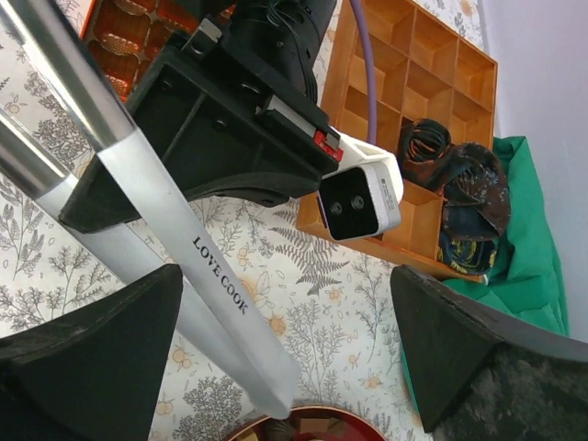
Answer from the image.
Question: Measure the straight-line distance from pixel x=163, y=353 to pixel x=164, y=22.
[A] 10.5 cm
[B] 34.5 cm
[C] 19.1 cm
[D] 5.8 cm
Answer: B

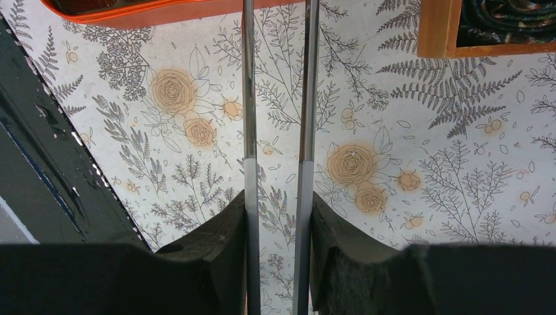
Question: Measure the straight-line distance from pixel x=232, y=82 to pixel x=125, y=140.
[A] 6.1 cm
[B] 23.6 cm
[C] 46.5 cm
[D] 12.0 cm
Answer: D

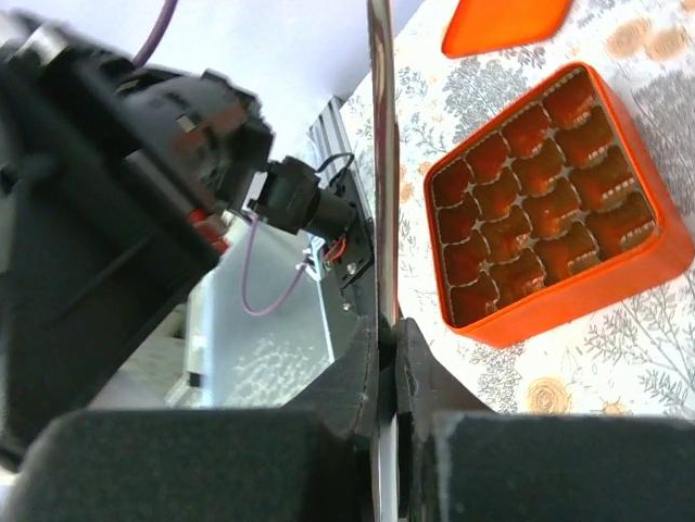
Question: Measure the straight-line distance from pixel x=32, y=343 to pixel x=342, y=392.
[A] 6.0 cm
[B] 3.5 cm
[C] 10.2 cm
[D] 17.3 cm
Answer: C

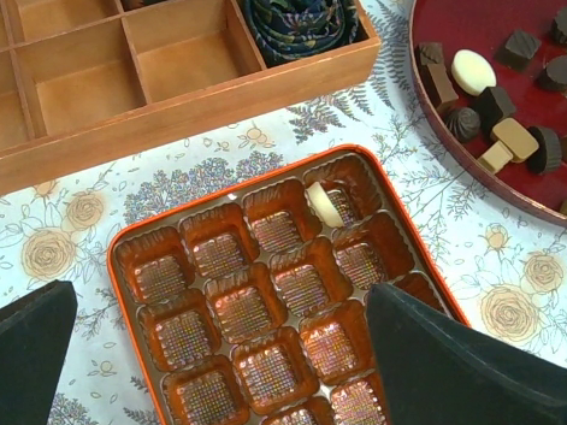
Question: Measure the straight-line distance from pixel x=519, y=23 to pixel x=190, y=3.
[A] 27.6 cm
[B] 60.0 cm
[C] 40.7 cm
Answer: A

